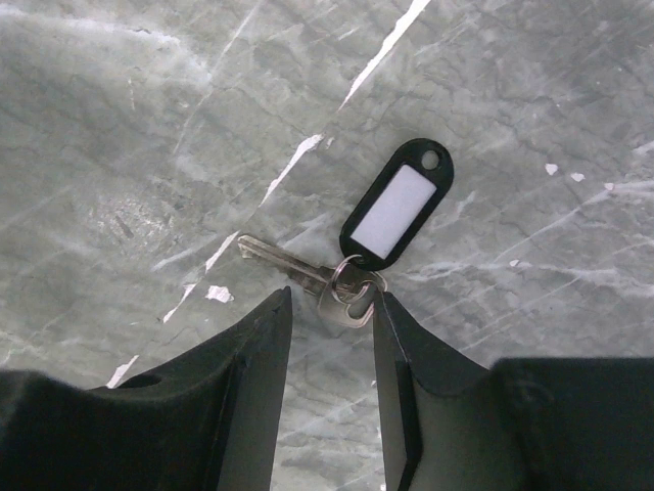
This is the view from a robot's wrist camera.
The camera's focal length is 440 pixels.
Q: distance camera the silvery key at 302,270
Give it in centimetres. Format: JSON
A: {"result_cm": 15.2}
Q: distance camera the surface at 598,183
Give it in centimetres. Format: JSON
A: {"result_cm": 15.1}
Q: distance camera the black-framed white-label tag at 398,210
Give it in centimetres. Format: JSON
A: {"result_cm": 14.6}
Q: distance camera the surface at 31,202
Give it in centimetres. Format: JSON
A: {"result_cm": 13.9}
